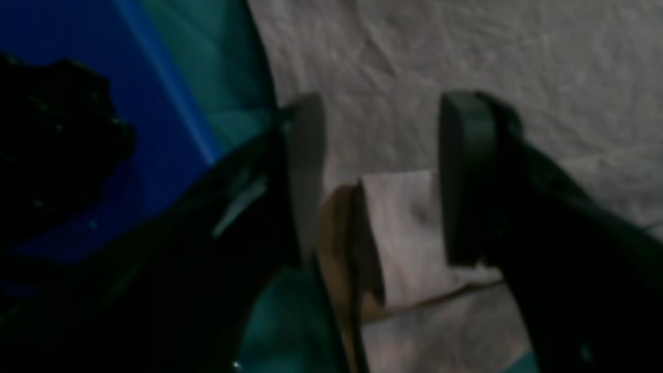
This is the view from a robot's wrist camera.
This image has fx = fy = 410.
Query: How far is the spot at pixel (635, 152) located from the spot at pixel (18, 26)? I need it in cm. Format: JSON
Result: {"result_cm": 32.1}
Query: The spot at pixel (193, 167) nearer to the lens than the spot at pixel (591, 53)? Format: JSON
Result: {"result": true}
Query: Depth check: is the spot at pixel (635, 152) in front of the spot at pixel (18, 26) from the camera's point of view? Format: JSON
Result: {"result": false}
Query: Estimate the real-world distance between the spot at pixel (193, 167) and the spot at pixel (537, 53). I need it in cm. Format: JSON
Result: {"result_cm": 20.0}
